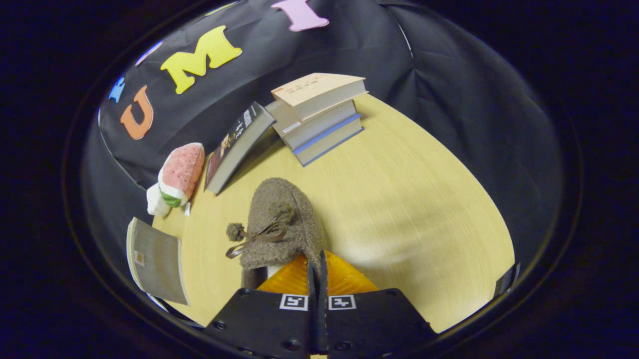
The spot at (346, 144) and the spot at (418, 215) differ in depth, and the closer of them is the spot at (418, 215).
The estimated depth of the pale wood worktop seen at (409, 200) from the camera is 219 millimeters.
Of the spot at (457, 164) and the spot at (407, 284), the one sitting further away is the spot at (457, 164).
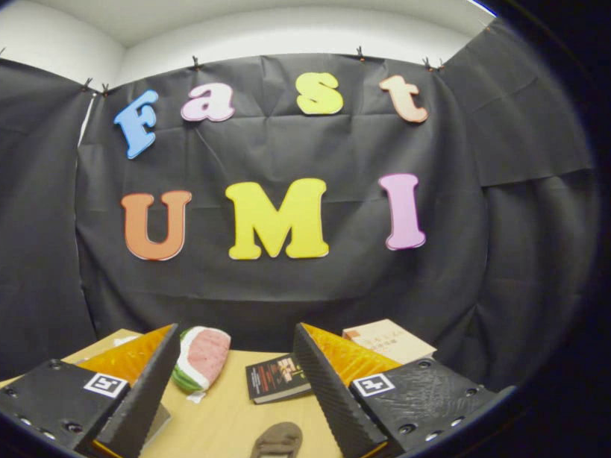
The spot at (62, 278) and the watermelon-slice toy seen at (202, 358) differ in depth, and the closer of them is the watermelon-slice toy seen at (202, 358).
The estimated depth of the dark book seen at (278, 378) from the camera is 495 millimeters.
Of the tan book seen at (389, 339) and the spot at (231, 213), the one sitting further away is the spot at (231, 213).
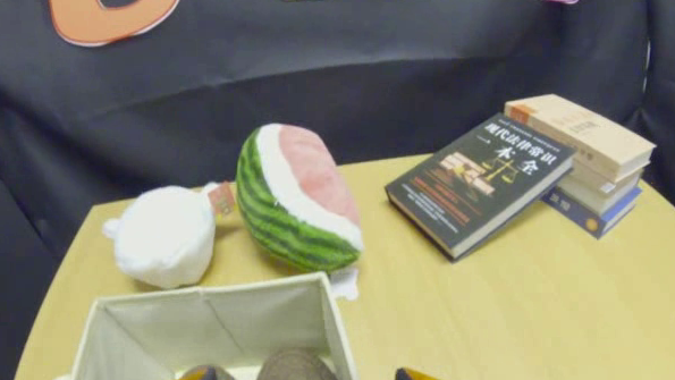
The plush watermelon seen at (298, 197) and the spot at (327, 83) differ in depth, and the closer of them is the plush watermelon seen at (298, 197).
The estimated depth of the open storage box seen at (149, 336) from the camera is 275 millimeters.
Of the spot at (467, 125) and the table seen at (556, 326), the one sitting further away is the spot at (467, 125).
